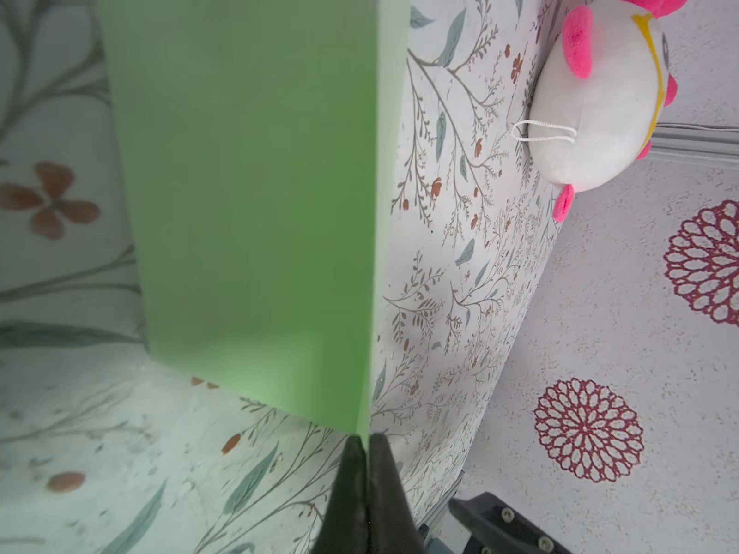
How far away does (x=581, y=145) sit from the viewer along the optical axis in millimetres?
221

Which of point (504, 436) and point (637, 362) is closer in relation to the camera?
point (637, 362)

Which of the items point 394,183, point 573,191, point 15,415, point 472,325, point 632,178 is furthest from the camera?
point 632,178

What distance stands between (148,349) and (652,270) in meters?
0.779

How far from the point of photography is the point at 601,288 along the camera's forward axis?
0.622 meters

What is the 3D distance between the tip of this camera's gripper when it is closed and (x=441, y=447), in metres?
0.395

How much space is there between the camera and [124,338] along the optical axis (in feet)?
0.266

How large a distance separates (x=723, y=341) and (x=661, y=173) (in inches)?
11.80

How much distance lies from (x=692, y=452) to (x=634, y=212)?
406 mm

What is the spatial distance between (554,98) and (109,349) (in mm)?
283

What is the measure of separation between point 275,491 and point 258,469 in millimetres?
26

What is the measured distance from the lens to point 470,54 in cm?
16.3

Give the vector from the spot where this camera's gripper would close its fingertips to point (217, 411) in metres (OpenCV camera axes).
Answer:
(-0.054, -0.005, 0.018)

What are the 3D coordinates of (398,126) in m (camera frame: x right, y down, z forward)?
(0.012, -0.061, 0.135)

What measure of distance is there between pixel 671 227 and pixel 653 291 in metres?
0.118

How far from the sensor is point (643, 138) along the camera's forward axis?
8.65 inches

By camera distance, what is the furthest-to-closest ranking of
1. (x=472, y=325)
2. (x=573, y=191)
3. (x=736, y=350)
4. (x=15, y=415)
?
(x=736, y=350), (x=472, y=325), (x=573, y=191), (x=15, y=415)

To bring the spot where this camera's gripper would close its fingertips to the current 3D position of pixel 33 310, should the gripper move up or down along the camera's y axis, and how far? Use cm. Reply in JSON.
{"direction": "up", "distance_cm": 4.3}

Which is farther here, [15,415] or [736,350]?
[736,350]

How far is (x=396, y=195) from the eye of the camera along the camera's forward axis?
5.97 inches

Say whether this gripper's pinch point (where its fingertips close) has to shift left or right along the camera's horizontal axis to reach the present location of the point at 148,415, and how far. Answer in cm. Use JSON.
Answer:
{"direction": "left", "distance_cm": 6.5}

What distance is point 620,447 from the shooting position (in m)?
0.574

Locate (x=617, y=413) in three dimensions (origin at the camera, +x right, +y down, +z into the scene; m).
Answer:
(0.465, 0.239, 0.582)

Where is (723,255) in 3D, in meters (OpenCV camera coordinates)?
(0.616, -0.036, 0.541)

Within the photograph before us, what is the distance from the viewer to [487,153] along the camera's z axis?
220 millimetres

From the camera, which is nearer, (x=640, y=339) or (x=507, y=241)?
(x=507, y=241)

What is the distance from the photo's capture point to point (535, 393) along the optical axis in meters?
0.652
